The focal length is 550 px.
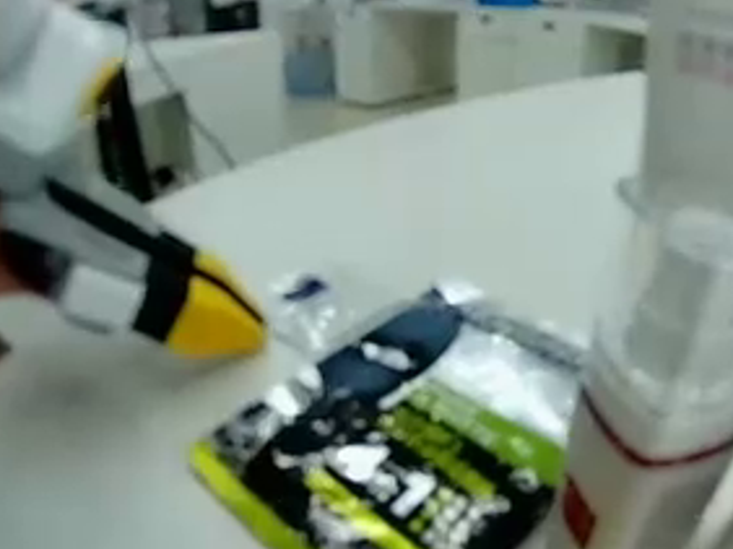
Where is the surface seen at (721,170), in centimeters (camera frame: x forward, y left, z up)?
(9.0, -6.8, 2.3)

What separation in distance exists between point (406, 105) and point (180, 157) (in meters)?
1.879

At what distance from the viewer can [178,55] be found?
1748 mm

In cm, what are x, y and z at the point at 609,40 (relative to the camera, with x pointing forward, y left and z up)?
(225.9, -108.0, 116.7)

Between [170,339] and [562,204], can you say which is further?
[562,204]

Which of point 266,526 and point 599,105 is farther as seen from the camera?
point 599,105

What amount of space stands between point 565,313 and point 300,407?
135mm

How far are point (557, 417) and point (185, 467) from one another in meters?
0.147

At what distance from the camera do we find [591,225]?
1.092 feet

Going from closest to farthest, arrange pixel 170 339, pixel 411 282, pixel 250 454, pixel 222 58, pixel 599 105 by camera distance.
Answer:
1. pixel 250 454
2. pixel 170 339
3. pixel 411 282
4. pixel 599 105
5. pixel 222 58

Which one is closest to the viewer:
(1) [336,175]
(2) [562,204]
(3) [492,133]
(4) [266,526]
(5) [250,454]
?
(4) [266,526]

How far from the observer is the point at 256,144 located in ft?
6.642

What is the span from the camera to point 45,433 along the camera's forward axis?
222 mm

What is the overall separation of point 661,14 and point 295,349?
20.5 centimetres

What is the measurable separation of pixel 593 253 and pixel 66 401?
30.1 cm

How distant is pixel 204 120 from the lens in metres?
1.856

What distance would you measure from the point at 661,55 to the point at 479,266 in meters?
0.208

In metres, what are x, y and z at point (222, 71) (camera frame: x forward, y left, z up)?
(1.834, 0.547, 0.729)

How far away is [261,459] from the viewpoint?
7.57 inches

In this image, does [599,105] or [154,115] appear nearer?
[599,105]

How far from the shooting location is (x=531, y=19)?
2.336 m

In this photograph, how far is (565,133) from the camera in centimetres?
51.4

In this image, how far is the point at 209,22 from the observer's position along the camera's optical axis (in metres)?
3.728
